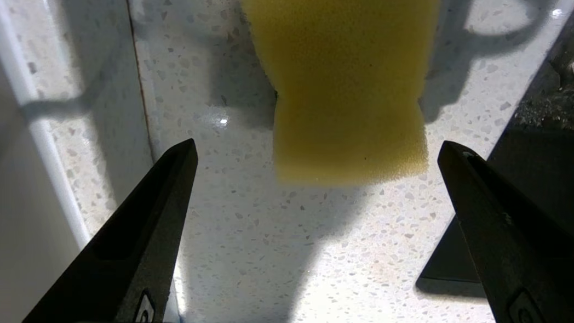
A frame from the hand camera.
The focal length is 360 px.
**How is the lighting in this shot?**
It's bright but uneven, with strong shadows and a few shiny glints on the pale surface.

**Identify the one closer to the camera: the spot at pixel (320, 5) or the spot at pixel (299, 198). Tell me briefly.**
The spot at pixel (320, 5) is nearer.

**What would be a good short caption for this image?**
A yellow spongy object on a speckled countertop between two gripper fingers.

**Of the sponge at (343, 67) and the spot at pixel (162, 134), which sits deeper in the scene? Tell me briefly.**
The spot at pixel (162, 134) is farther.

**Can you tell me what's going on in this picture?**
A yellow, soft-looking object with a pinched-in middle lies on a pale speckled surface, with the dark fingers of a gripper on either side of the view.

